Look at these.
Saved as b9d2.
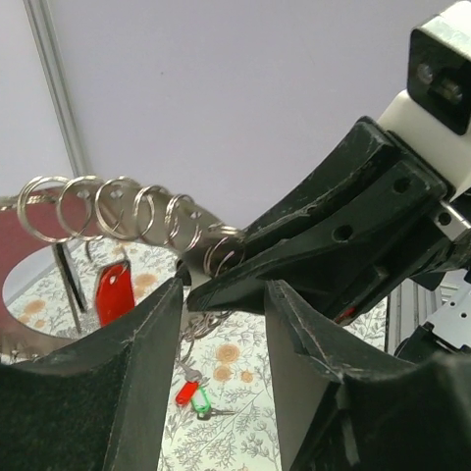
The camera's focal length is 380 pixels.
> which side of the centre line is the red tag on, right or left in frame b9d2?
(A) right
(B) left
(B) left
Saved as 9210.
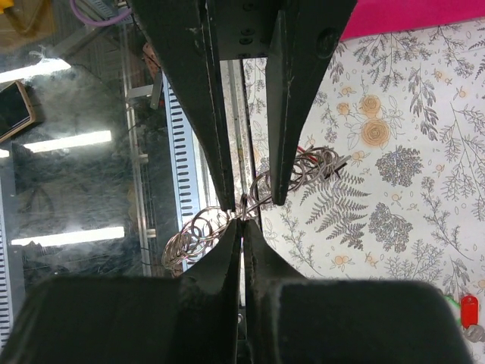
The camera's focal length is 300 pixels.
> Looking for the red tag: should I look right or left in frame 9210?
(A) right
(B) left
(A) right
